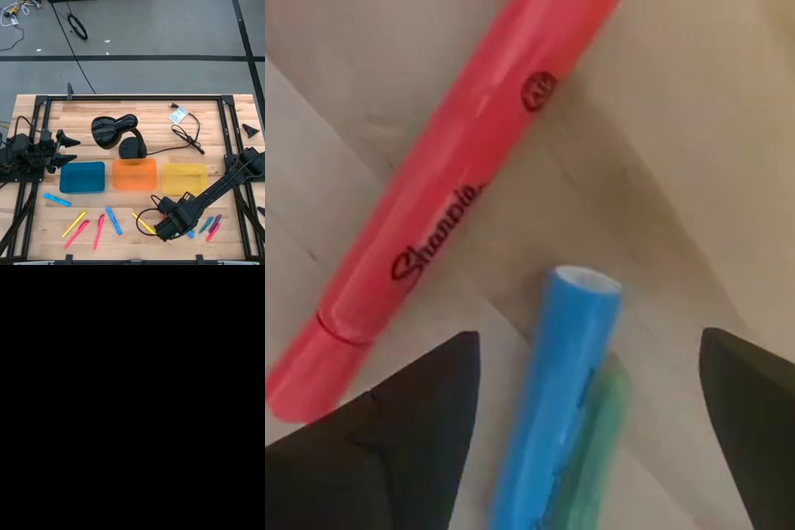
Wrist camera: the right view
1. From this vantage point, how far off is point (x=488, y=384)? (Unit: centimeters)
13.2 centimeters
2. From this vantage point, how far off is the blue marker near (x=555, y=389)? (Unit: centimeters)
11.6 centimeters
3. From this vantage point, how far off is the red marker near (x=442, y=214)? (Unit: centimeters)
10.0 centimeters
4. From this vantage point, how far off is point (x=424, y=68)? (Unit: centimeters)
10.7 centimeters
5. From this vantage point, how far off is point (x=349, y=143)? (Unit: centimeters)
11.0 centimeters
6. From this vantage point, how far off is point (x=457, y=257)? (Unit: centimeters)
12.1 centimeters
